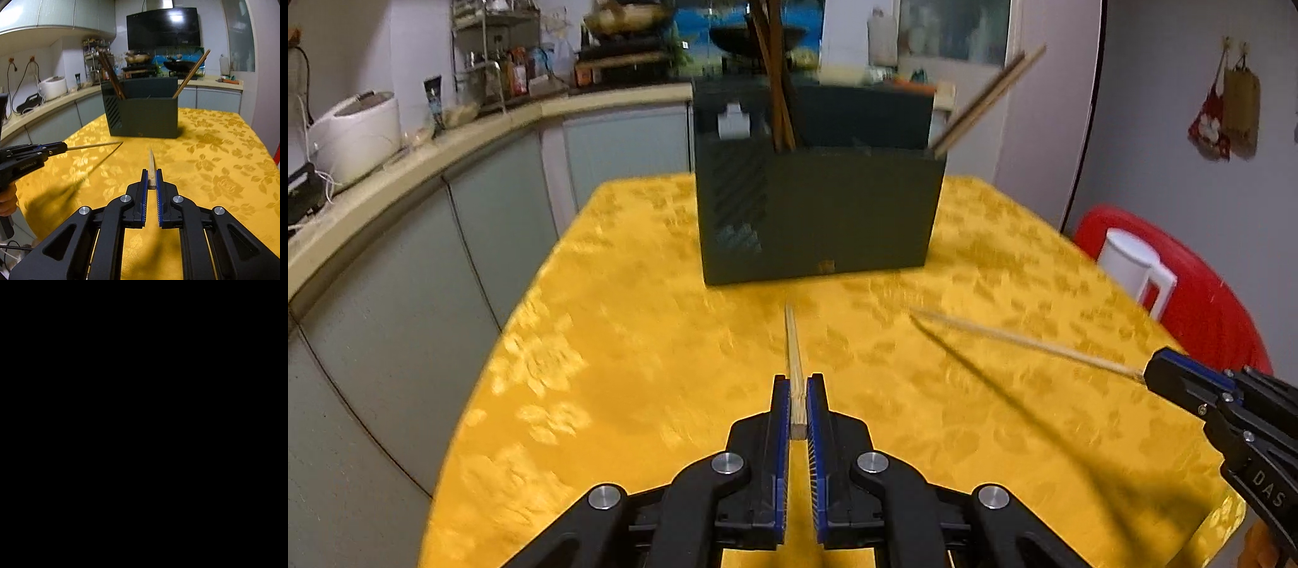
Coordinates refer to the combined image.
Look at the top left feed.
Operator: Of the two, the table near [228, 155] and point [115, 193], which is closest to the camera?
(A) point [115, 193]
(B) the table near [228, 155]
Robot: (A)
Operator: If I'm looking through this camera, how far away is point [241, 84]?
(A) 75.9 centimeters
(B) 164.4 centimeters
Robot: (A)
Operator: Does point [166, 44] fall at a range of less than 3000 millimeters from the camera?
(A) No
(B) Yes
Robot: (B)
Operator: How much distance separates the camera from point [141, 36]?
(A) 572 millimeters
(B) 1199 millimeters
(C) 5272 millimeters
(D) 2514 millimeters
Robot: (B)
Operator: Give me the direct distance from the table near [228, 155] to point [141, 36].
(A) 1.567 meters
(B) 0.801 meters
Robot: (A)
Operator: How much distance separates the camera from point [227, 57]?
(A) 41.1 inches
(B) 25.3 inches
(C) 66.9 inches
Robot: (A)
